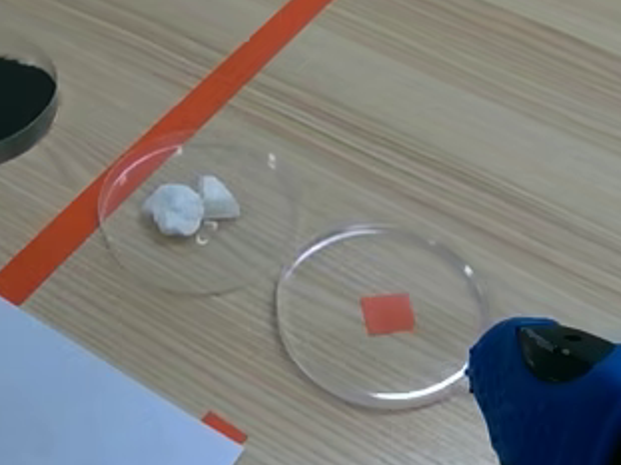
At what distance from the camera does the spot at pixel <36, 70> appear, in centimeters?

40.8 cm

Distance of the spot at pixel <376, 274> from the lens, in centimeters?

34.7 cm

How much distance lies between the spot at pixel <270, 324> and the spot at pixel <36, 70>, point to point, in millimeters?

192 mm

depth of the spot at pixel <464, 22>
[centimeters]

46.1 cm

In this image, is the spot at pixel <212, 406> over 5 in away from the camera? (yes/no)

yes

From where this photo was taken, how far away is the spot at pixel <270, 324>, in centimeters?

32.7 cm

